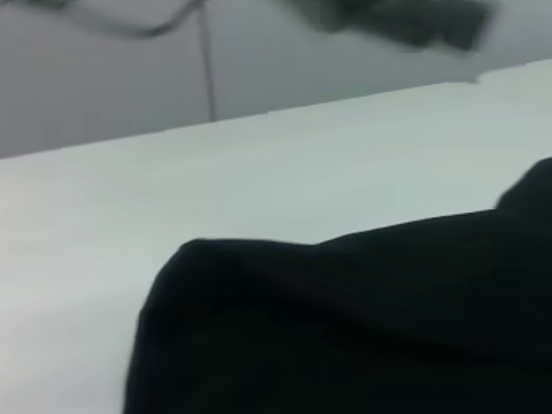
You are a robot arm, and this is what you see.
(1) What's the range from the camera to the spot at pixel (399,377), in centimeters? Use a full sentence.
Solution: Measured from the camera, the spot at pixel (399,377) is 39.3 centimeters away.
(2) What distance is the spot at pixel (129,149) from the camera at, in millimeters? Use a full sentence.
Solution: The z-distance from the camera to the spot at pixel (129,149) is 752 millimeters.
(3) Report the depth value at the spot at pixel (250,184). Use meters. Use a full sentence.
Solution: Along the camera's viewing axis, the spot at pixel (250,184) is 0.651 meters out.
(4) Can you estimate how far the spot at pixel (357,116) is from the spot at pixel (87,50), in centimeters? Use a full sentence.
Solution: The real-world distance between the spot at pixel (87,50) and the spot at pixel (357,116) is approximately 28.2 centimeters.
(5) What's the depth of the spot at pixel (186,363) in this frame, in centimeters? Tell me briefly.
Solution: The spot at pixel (186,363) sits 41.7 centimeters from the camera.
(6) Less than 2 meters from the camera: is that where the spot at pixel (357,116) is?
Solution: Yes.
